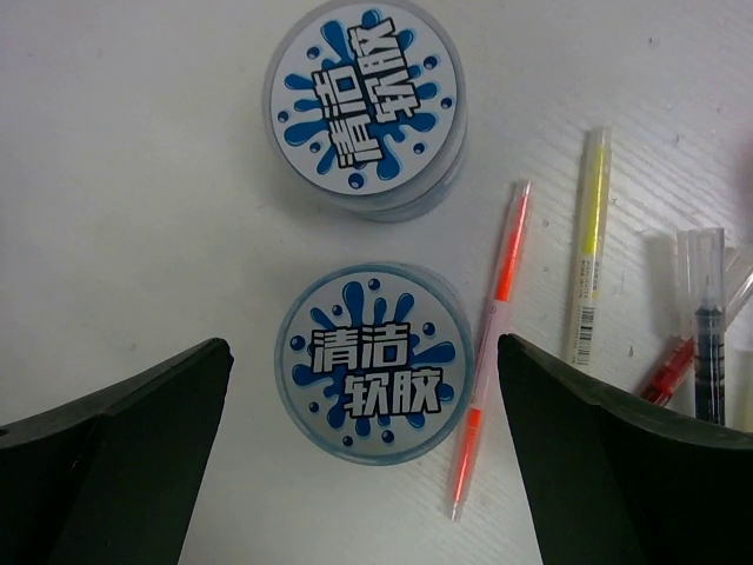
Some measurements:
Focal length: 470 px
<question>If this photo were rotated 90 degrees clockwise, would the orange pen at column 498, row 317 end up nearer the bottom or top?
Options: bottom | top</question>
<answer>bottom</answer>
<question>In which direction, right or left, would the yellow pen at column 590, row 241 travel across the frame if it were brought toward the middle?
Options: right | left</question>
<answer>left</answer>
